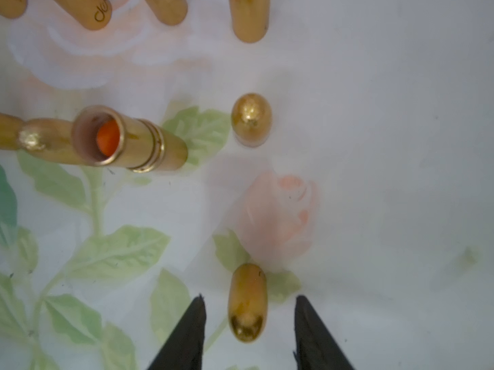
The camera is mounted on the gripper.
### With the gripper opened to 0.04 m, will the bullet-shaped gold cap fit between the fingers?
yep

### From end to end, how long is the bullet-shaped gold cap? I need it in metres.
0.036

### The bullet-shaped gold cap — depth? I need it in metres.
0.099

